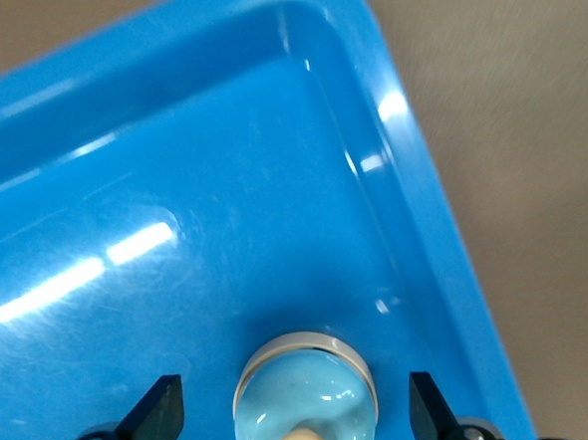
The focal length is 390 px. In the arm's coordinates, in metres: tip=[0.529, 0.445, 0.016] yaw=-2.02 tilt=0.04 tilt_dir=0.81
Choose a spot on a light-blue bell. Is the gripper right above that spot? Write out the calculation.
Light-blue bell: at (304, 412)
Where the gripper would land: (295, 380)
Gap right in the image ≈ 0.005 m
Gap up in the image ≈ -0.003 m
Image right, in the arm's axes = (cos(yaw), sin(yaw)) = (cos(-2.02), sin(-2.02)) = (-0.434, -0.901)
Image up, in the arm's axes = (-sin(yaw), cos(yaw)) = (0.901, -0.434)
Move = gap right * image right + gap up * image up = 0.005 * (-0.434, -0.901) + (-0.003) * (0.901, -0.434) = (-0.005, -0.003) m
New position = tip + move = (0.529, 0.445) + (-0.005, -0.003) = (0.524, 0.442) m
Length of the move = sqrt((-0.005)^2 + (-0.003)^2) = 0.006 m
Lined up (within 0.02 m)? 0.006 < 0.02, so yes
